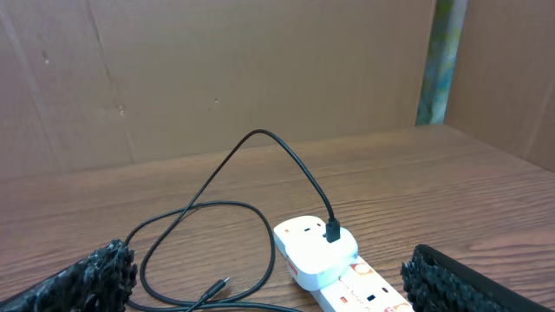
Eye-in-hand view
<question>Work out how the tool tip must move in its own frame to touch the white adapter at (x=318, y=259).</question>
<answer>Right: 1.6 in, down: 5.1 in, forward: 5.1 in.</answer>
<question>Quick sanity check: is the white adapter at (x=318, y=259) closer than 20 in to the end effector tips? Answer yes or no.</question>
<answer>Yes.</answer>
